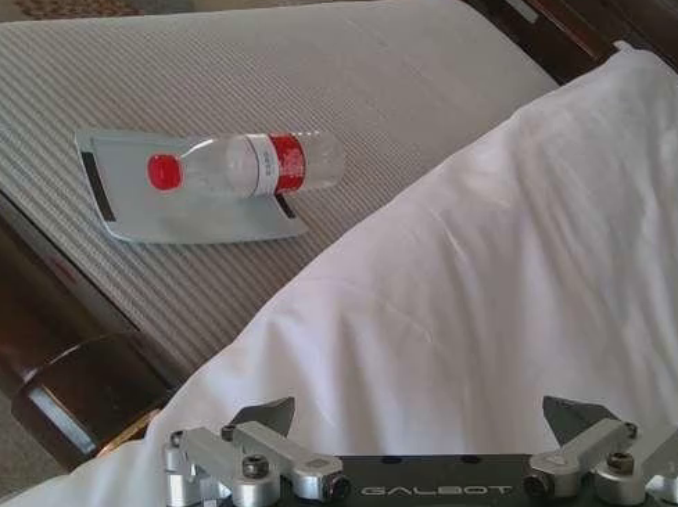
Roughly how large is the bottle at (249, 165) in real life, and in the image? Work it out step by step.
True size ≈ 20.9 cm
Edge pixels: (149, 170), (344, 162)
Size in the image = √((344 - 149)² + (170 - 162)²) = 195 px
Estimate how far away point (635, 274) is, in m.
0.548
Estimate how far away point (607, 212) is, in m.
0.601
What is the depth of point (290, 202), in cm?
61.0
